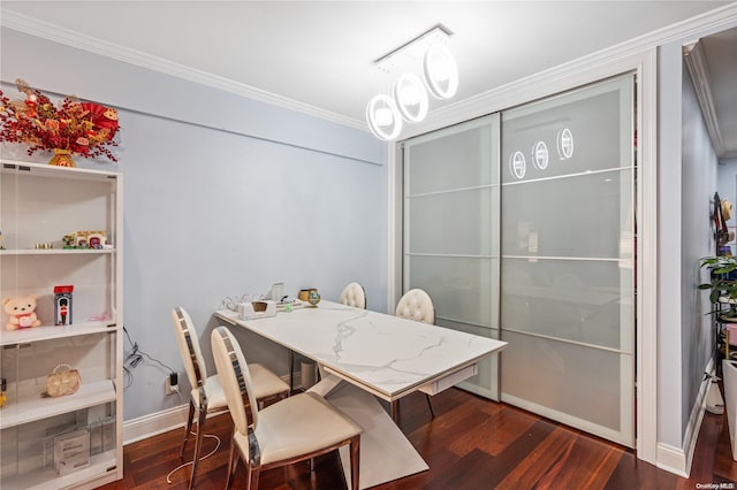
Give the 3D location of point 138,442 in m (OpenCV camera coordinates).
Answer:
(-1.47, 1.26, 2.20)

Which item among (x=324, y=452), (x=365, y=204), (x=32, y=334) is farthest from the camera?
(x=365, y=204)

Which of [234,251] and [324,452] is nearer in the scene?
[324,452]

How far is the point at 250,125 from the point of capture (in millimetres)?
2721

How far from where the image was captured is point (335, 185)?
331 centimetres

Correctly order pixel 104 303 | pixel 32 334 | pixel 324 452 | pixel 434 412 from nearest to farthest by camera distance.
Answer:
pixel 324 452
pixel 32 334
pixel 104 303
pixel 434 412

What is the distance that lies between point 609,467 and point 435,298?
169 centimetres

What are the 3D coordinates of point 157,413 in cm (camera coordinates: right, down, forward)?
(-141, 113, 230)

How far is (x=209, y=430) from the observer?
7.61ft

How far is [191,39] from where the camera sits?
2074mm

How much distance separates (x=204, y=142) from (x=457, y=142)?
2.07 meters

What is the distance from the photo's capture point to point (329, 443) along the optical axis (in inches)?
56.1

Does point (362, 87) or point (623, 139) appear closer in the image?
point (623, 139)

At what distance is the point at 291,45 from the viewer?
213 cm

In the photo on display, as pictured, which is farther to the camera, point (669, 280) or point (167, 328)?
point (167, 328)

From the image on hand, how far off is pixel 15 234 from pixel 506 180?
3163mm

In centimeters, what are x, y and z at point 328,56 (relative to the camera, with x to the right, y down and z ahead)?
(-26, -124, 226)

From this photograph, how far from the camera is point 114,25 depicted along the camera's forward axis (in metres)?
1.94

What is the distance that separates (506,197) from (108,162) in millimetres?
2773

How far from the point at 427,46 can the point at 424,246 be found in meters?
1.79

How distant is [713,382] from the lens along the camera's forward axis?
2.66 metres

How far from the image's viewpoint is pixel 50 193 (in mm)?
1960

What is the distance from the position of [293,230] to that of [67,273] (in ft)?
4.96
